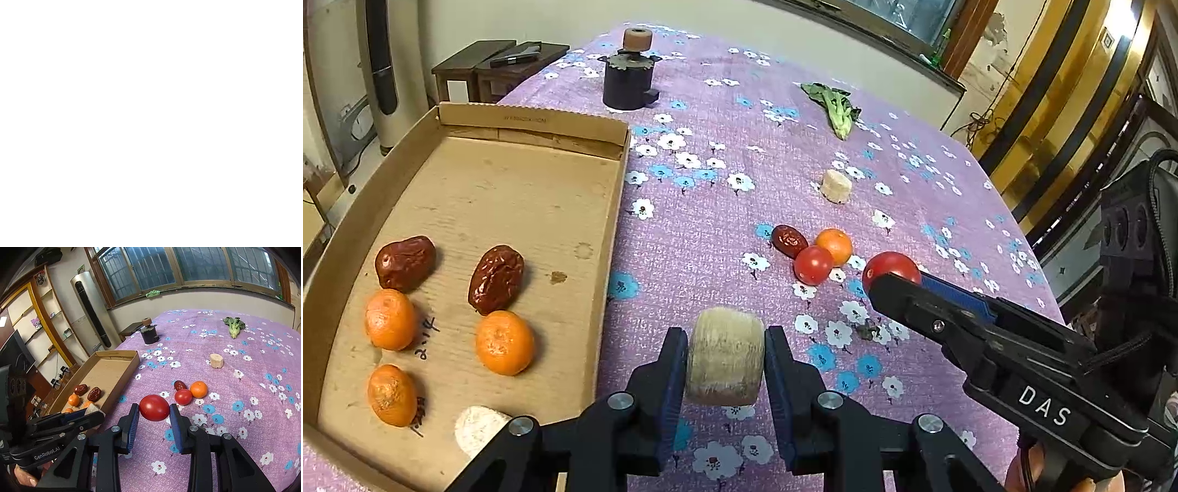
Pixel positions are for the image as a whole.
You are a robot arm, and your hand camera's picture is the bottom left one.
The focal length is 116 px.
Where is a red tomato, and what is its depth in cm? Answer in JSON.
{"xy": [154, 407], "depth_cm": 11.1}
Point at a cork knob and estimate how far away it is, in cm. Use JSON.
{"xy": [146, 321], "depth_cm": 37.8}
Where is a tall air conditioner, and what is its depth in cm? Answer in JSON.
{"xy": [90, 309], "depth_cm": 138.0}
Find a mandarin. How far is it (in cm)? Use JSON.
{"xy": [199, 389], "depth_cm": 19.7}
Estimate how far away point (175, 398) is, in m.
0.20
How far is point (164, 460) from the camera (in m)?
0.15
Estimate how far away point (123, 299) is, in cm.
160.8
